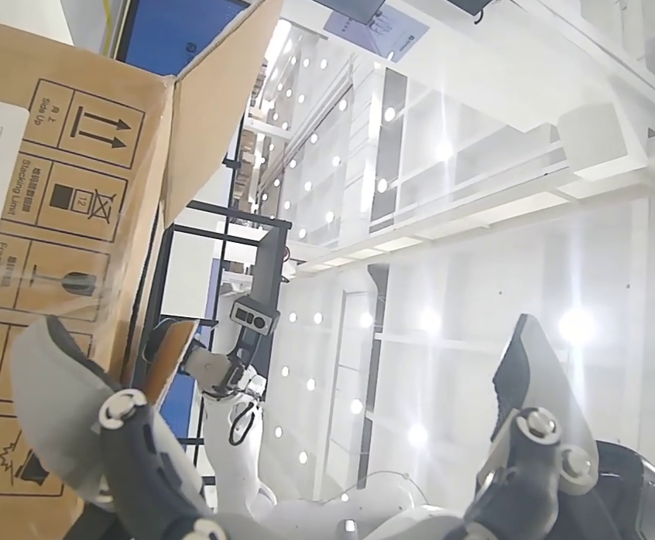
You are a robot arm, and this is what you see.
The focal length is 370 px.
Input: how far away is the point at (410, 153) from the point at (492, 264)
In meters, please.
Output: 2.11 meters.
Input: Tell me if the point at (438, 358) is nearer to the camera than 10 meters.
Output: Yes.
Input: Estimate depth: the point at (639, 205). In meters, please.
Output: 4.12 meters.
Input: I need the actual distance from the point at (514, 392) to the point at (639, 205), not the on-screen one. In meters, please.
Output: 5.44 meters.
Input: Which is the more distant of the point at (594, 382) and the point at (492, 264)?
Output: The point at (492, 264).
